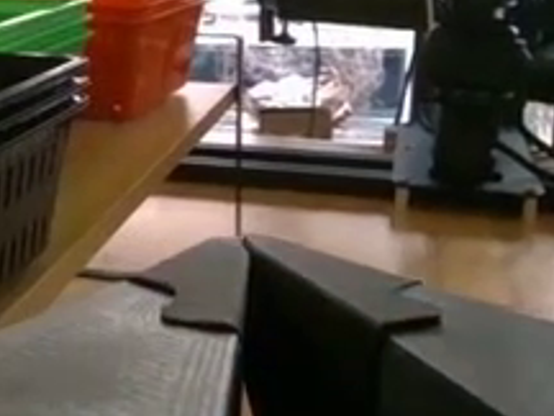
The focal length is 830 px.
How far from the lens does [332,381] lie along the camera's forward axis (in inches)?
2.96

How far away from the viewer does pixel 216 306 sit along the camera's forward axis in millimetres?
81

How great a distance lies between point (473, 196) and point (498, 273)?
5.41 inches

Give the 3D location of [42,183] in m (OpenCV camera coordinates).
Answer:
(-0.075, -0.008, 0.259)

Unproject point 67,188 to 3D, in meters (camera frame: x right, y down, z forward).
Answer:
(-0.090, -0.008, 0.347)

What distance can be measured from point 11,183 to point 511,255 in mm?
511

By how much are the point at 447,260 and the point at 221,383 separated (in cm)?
62.2

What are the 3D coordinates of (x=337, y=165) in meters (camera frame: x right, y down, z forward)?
(0.056, -0.043, 0.839)

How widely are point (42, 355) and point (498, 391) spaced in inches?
1.26

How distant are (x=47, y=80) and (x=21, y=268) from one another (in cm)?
6.5

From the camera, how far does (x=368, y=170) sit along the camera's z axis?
2.694ft

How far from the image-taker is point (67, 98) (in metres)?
0.25

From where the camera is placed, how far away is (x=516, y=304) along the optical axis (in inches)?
23.52

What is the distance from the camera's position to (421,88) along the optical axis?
76.0cm

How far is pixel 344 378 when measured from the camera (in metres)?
0.07

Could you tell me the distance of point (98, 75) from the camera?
1.446 feet

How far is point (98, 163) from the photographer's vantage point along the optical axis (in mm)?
385

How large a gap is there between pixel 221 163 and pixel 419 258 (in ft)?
0.81
